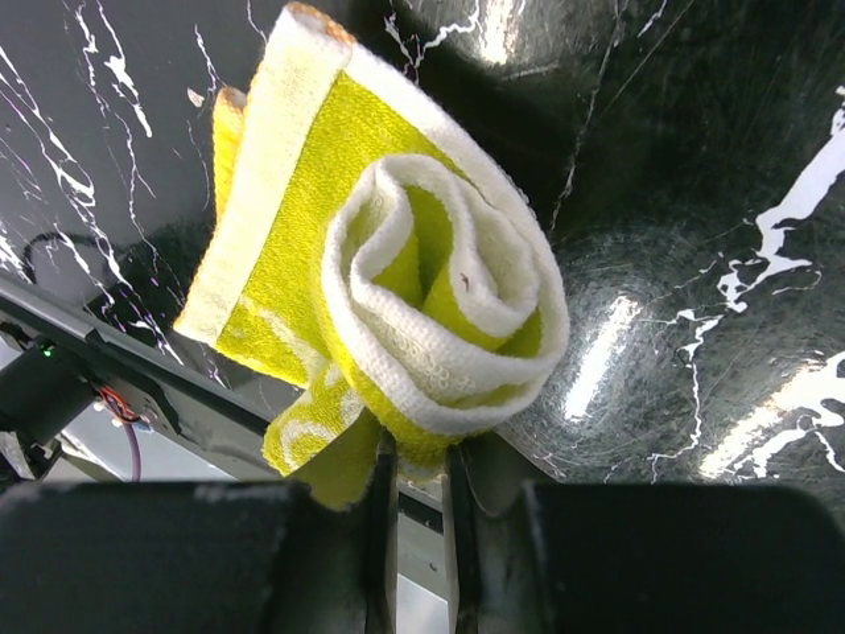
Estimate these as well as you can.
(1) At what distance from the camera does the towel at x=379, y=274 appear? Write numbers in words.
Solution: Nine centimetres
